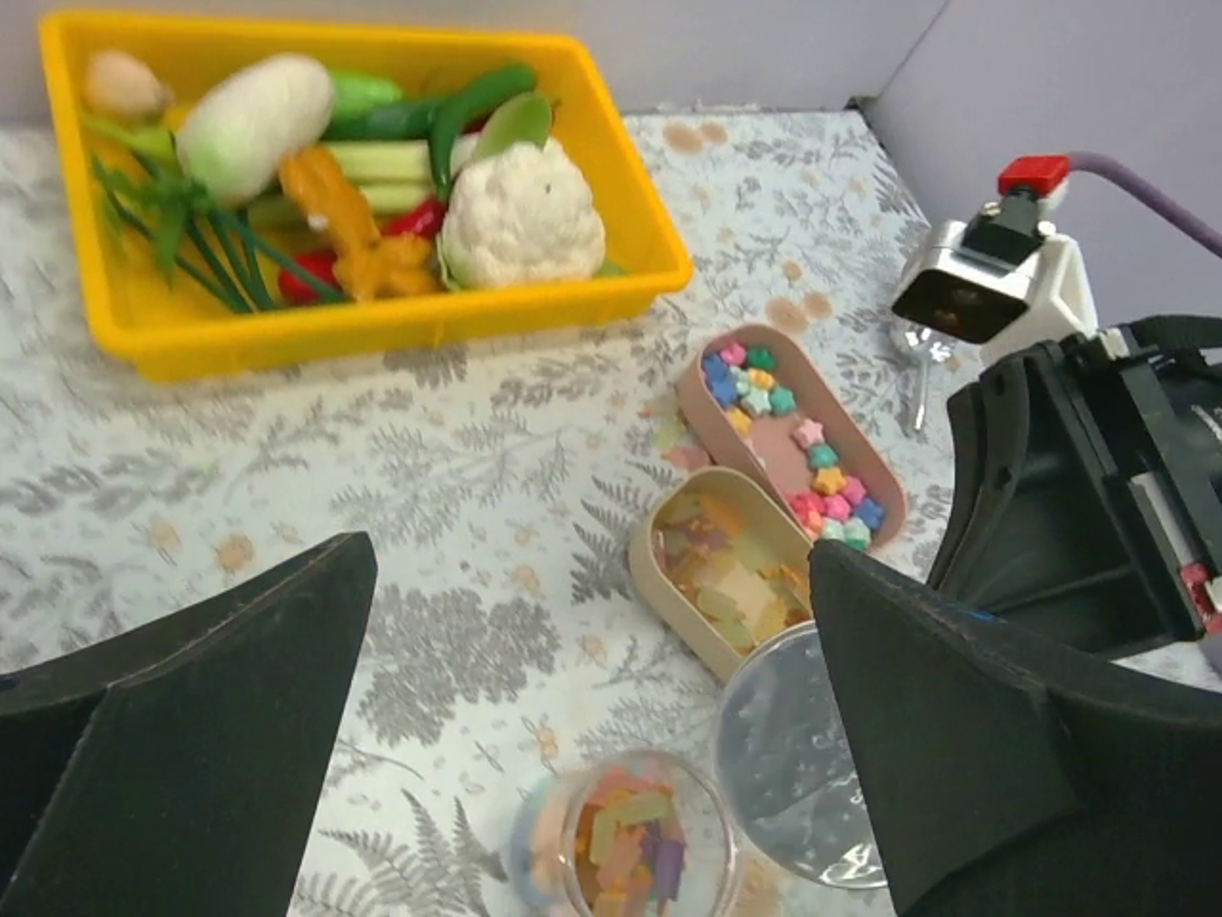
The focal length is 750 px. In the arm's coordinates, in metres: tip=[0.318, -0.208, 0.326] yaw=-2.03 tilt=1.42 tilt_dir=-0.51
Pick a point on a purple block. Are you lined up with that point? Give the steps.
Purple block: at (669, 870)
Spot straight below the gripper: (404, 771)
Offset right in the picture ≈ 0.129 m
Offset up in the picture ≈ -0.046 m
Picture right, in the arm's axes = (cos(yaw), sin(yaw)) = (cos(-2.03), sin(-2.03)) = (-0.443, -0.896)
Picture up, in the arm's axes = (-sin(yaw), cos(yaw)) = (0.896, -0.443)
Move = offset right × picture right + offset up × picture up = 0.129 × (-0.443, -0.896) + (-0.046) × (0.896, -0.443) = (-0.098, -0.095) m
Goal = tip + move = (0.318, -0.208) + (-0.098, -0.095) = (0.220, -0.303) m
Distance to move = √((-0.098)² + (-0.095)²) = 0.136 m
Lined up (within 0.02 m)? 0.136 ≥ 0.02, so no
